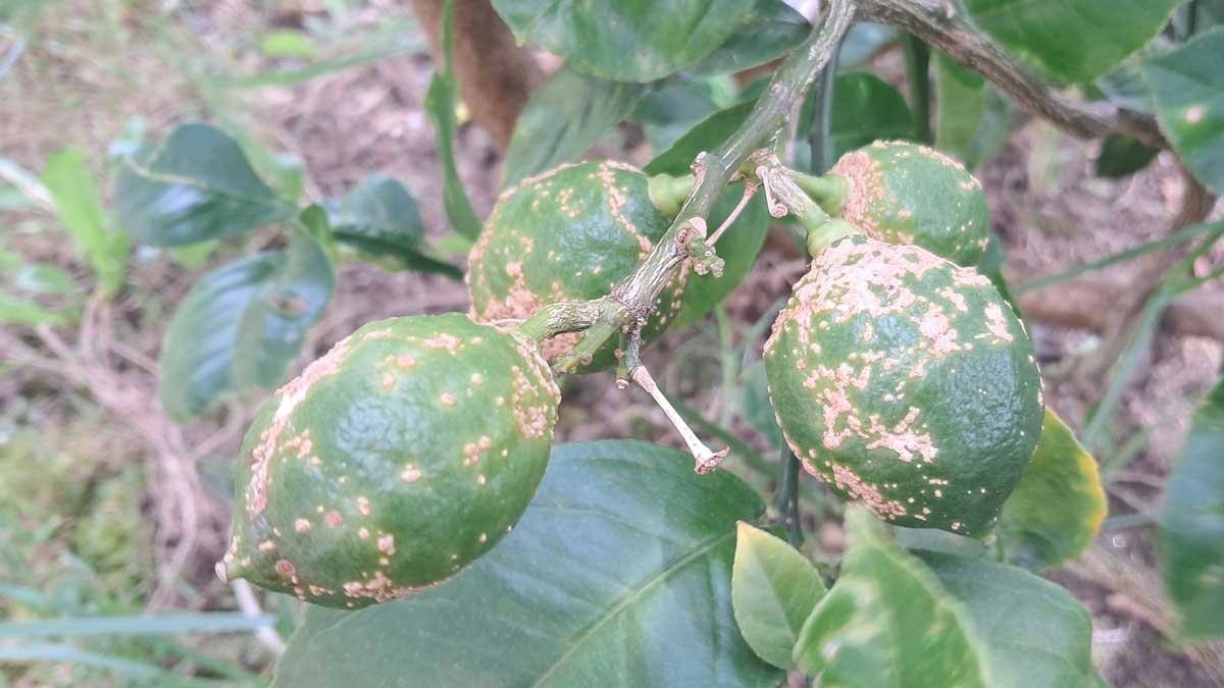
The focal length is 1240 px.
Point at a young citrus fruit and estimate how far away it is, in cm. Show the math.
Position in the image: (392, 461)
Edges: (222, 576), (541, 358)
Apparent size = √((541 − 222)² + (576 − 358)²) = 386 px
Physical size ≈ 5.5 cm
Depth = focal length × physical size / apparent size = 1240 × 5.5 / 386 = 17.7 cm
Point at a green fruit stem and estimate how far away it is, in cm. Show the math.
Position in the image: (803, 205)
Edges: (760, 157), (834, 241)
Apparent size = √((834 − 760)² + (241 − 157)²) = 112 px
Physical size ≈ 1.9 cm
Depth = focal length × physical size / apparent size = 1240 × 1.9 / 112 = 21.0 cm
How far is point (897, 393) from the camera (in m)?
0.185
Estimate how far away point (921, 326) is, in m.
0.188
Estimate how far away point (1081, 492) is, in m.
0.225
